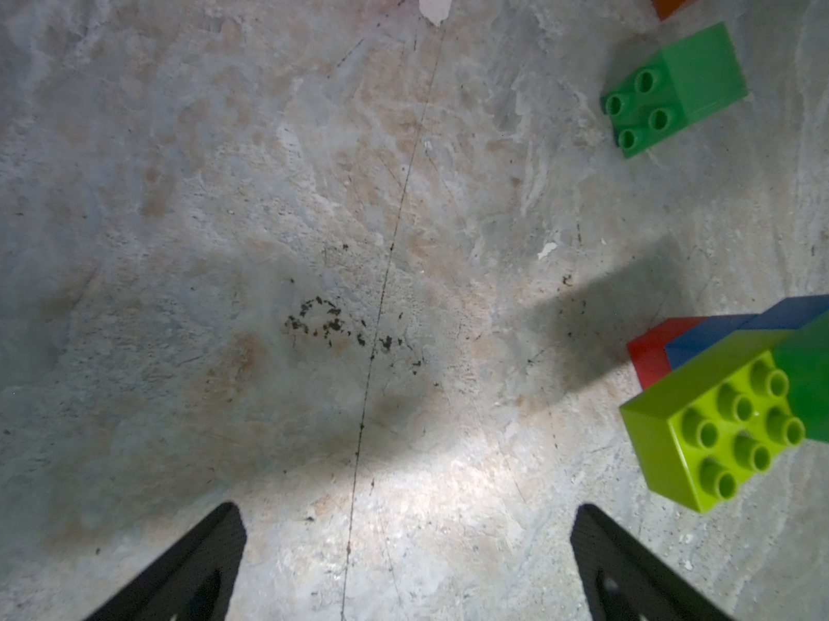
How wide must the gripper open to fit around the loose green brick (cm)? About 3.2 cm across.
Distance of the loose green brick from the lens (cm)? The loose green brick sits about 14.8 cm away.
